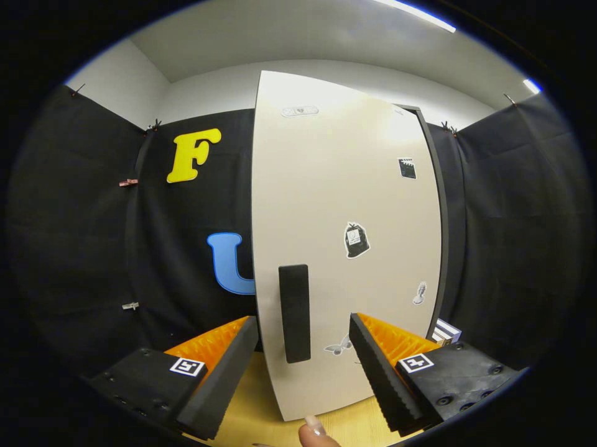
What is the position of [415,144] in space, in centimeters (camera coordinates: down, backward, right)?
(-18.2, -32.8, 23.0)

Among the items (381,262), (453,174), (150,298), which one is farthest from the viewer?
(453,174)

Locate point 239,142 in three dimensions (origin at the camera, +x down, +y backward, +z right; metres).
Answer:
(-0.428, -0.840, -0.271)

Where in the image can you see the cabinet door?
(347,205)

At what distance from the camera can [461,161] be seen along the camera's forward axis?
908 mm

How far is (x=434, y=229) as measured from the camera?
32.4 centimetres

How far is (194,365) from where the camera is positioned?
0.060 meters

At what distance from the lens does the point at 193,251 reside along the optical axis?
764mm

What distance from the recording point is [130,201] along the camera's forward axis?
2.475ft

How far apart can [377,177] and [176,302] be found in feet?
2.955

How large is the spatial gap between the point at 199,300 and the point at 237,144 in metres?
0.795

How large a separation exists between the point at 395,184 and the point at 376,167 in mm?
45

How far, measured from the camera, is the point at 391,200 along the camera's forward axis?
0.939ft

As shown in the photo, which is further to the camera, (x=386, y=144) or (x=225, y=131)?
(x=225, y=131)

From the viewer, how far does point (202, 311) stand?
710 millimetres

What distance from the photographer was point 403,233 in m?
0.291

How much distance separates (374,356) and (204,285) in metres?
0.812
